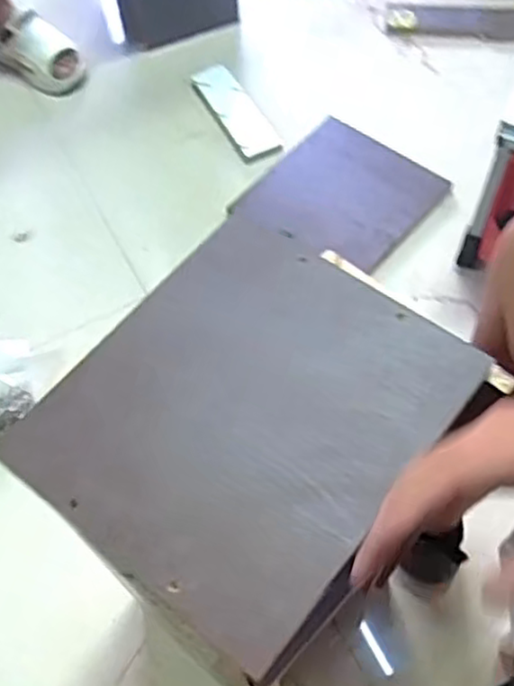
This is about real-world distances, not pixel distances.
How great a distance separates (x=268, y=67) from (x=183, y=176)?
0.528 m

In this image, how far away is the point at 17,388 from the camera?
1096mm

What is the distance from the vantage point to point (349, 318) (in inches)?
22.66

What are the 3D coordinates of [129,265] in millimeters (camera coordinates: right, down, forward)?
(-226, -133, 1253)

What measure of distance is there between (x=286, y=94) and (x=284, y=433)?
139.7 cm

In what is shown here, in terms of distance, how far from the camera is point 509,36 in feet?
5.054

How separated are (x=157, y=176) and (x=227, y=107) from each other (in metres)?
0.207

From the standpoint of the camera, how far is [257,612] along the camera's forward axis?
0.454 m

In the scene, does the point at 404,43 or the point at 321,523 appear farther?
the point at 404,43

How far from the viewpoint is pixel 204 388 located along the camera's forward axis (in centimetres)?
54.7

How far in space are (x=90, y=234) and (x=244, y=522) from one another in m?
0.910

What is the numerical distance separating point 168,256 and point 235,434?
79.1 cm

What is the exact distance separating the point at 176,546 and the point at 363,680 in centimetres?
52.0

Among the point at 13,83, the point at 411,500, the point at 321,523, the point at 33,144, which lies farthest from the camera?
the point at 13,83

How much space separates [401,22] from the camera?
5.065ft

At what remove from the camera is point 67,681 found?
0.885 meters

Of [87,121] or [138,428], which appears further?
[87,121]

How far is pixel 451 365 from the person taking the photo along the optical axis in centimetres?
54.5

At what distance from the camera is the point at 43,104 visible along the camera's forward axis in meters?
1.430

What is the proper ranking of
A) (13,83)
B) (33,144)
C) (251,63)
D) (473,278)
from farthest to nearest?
(251,63) → (13,83) → (33,144) → (473,278)

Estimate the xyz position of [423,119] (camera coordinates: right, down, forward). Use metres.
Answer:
(0.384, -0.509, 1.681)

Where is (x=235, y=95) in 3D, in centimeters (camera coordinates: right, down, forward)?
(-4.3, -47.8, 143.2)
